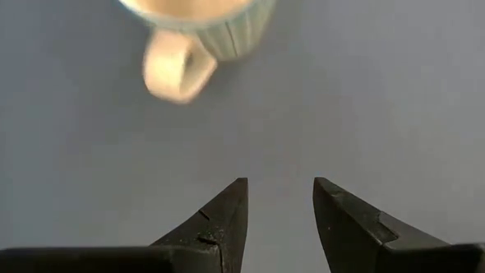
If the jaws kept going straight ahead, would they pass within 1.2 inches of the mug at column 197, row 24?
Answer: No
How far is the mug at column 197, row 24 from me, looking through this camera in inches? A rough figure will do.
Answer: About 5 inches.
